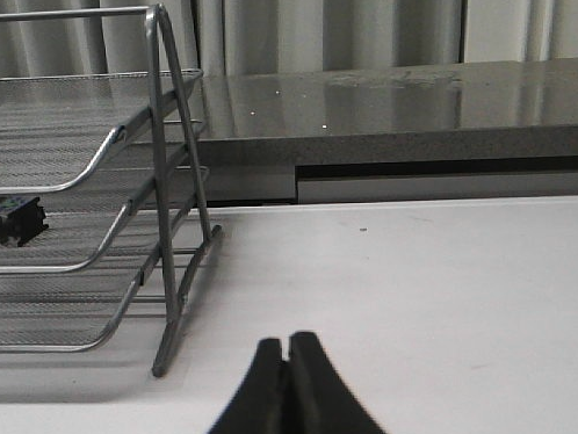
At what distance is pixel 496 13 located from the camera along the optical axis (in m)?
1.19

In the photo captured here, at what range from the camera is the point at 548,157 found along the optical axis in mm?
736

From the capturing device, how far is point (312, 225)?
27.48 inches

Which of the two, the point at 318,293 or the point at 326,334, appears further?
the point at 318,293

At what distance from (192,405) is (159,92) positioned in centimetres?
24.4

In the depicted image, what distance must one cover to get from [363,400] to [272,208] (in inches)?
15.22

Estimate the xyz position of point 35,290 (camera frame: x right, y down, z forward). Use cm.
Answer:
(-25.2, 7.3, 56.8)

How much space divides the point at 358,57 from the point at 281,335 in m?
0.96

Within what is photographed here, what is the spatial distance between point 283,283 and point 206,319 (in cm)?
9.3

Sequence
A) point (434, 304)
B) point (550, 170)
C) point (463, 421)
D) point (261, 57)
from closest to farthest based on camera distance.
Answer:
point (463, 421), point (434, 304), point (550, 170), point (261, 57)

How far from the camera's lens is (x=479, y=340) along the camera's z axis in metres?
0.46

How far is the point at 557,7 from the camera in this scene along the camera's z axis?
1193 millimetres

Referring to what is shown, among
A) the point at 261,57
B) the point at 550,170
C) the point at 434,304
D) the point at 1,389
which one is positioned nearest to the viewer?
the point at 1,389

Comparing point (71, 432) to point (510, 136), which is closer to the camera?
point (71, 432)

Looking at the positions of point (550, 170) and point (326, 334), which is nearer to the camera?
point (326, 334)

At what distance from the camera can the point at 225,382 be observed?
0.43 metres

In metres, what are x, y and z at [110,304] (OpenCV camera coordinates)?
(-0.168, 0.082, 0.536)

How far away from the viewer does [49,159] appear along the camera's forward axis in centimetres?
44.9

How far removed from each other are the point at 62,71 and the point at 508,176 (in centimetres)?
104.2

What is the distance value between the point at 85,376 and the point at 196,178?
0.784 ft

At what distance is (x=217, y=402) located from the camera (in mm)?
411

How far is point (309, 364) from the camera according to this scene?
9.7 centimetres

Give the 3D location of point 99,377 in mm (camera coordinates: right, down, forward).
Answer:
(-148, 125, 444)
